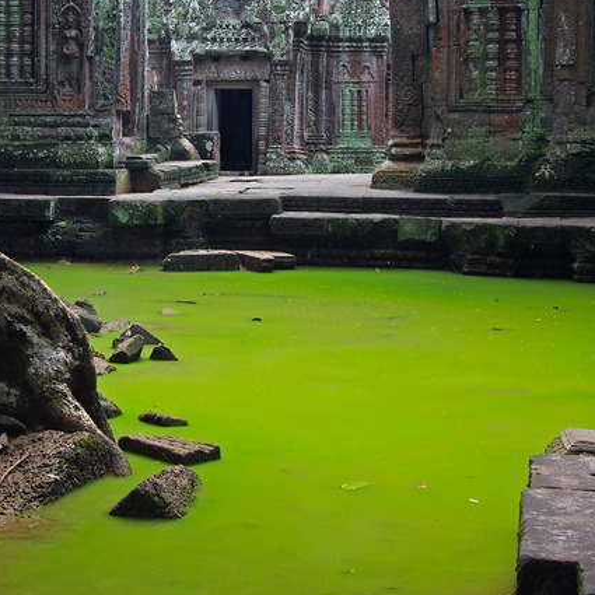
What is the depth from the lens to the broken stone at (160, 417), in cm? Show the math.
Edges: (139, 414), (186, 425)
Real span across the line of sight ≈ 16.7 cm
Span in the image = √((186 - 139)² + (425 - 414)²) = 48 px
Focal length ≈ 1090 px
Distance from the camera = focal length × real span / span in the image = 1090 × 16.7 / 48 = 379.2 cm
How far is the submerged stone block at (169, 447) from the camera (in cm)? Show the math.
Edges: (119, 437), (220, 459)
Real span across the line of sight ≈ 31.3 cm
Span in the image = √((220 - 119)² + (459 - 437)²) = 103 px
Distance from the camera = focal length × real span / span in the image = 1090 × 31.3 / 103 = 331.2 cm
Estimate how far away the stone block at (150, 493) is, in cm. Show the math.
Edges: (109, 514), (199, 478)
Real span across the line of sight ≈ 25.0 cm
Span in the image = √((199 - 109)² + (514 - 478)²) = 97 px
Distance from the camera = focal length × real span / span in the image = 1090 × 25.0 / 97 = 280.9 cm
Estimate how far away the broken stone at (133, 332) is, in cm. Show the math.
Edges: (112, 346), (162, 342)
Real span across the line of sight ≈ 23.3 cm
Span in the image = √((162 - 112)² + (346 - 342)²) = 50 px
Distance from the camera = focal length × real span / span in the image = 1090 × 23.3 / 50 = 507.9 cm
